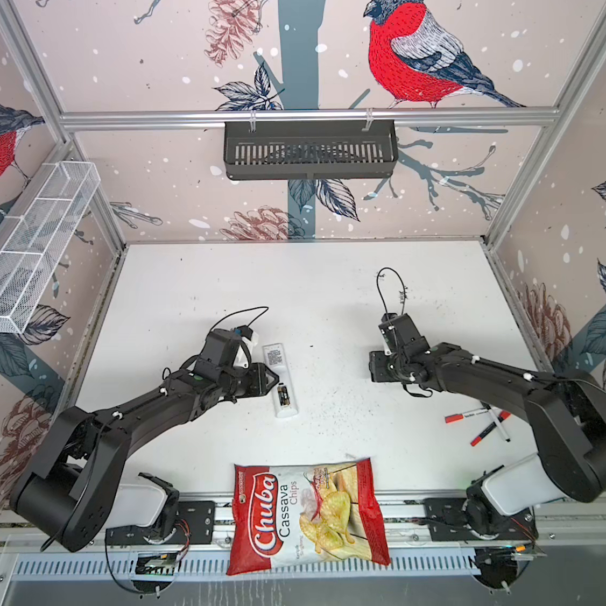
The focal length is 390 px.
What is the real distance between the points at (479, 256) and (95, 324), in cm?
116.2
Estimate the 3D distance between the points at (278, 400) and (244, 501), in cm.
21.6
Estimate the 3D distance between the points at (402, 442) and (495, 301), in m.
0.506
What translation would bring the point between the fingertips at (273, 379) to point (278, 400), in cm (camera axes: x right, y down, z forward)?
1.2, 4.7, 0.3
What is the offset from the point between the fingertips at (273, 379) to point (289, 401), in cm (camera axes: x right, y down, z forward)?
3.7, 5.0, 0.4
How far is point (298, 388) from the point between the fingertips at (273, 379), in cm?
7.9
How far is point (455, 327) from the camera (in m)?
1.040
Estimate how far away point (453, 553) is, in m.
0.713
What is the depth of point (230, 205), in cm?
120.8
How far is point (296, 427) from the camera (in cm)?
87.5
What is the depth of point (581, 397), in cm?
49.3
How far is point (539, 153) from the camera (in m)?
1.013
